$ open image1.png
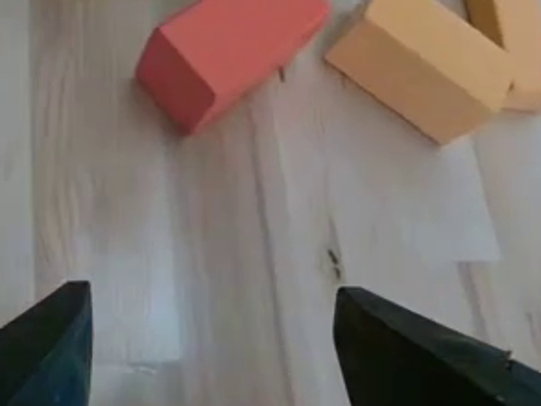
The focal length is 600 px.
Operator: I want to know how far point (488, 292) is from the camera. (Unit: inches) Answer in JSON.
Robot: {"estimate_in": 9.4}
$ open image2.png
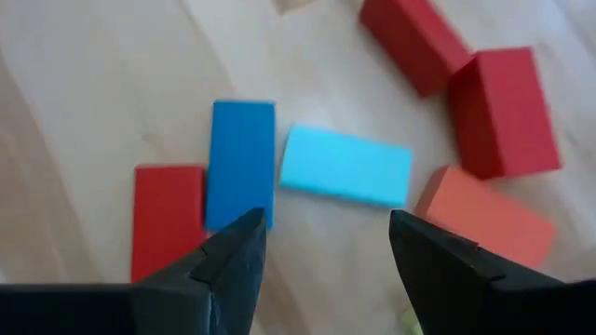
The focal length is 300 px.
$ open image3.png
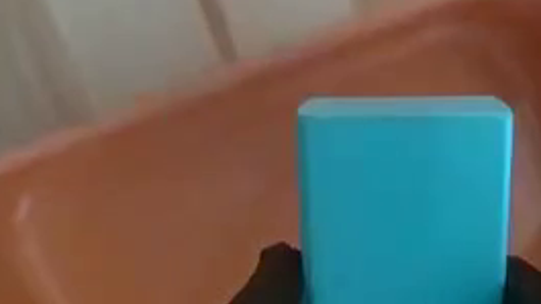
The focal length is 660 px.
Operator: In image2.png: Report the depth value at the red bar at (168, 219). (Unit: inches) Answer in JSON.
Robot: {"estimate_in": 5.2}
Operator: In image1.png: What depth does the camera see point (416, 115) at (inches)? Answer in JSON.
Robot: {"estimate_in": 9.6}
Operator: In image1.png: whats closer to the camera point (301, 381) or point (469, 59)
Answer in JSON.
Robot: {"estimate": "point (301, 381)"}
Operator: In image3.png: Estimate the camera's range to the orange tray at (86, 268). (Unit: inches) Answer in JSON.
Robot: {"estimate_in": 9.0}
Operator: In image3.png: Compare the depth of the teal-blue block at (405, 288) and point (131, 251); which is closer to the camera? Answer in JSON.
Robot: {"estimate": "teal-blue block at (405, 288)"}
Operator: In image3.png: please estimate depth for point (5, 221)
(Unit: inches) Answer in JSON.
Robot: {"estimate_in": 8.8}
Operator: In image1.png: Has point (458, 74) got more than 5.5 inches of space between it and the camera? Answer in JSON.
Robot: {"estimate": true}
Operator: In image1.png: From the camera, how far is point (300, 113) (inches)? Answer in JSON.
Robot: {"estimate_in": 9.0}
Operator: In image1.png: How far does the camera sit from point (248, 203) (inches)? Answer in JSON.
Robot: {"estimate_in": 8.2}
